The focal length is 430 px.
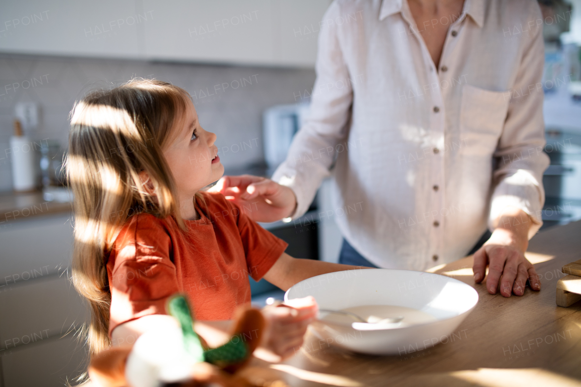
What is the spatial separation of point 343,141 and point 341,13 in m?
0.41

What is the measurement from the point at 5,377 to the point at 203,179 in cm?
139

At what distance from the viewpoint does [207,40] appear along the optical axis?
2.34 metres

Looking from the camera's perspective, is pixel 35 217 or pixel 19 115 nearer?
pixel 35 217

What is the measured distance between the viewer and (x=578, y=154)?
8.38ft

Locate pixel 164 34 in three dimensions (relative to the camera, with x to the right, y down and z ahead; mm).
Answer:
(-631, -798, 2180)

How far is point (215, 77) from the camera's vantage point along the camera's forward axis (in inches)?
108

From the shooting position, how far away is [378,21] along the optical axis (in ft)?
4.30

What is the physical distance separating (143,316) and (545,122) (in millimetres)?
2805

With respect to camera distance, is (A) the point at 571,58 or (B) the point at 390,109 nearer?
(B) the point at 390,109

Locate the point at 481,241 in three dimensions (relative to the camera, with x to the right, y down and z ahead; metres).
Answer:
(0.60, 0.15, 1.37)

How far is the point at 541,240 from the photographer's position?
1139mm

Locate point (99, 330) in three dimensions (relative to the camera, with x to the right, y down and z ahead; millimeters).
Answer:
(-358, 256, 814)

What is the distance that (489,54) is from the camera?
49.9 inches

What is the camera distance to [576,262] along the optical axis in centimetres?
78

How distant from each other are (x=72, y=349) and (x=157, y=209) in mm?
1356

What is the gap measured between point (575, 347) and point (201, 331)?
492mm

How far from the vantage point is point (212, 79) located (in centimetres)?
273

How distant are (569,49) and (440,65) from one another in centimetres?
182

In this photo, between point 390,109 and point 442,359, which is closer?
point 442,359

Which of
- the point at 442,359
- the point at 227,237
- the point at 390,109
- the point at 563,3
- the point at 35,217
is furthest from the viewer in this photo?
the point at 563,3

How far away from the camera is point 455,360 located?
1.82ft

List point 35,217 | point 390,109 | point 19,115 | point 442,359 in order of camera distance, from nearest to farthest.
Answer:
1. point 442,359
2. point 390,109
3. point 35,217
4. point 19,115
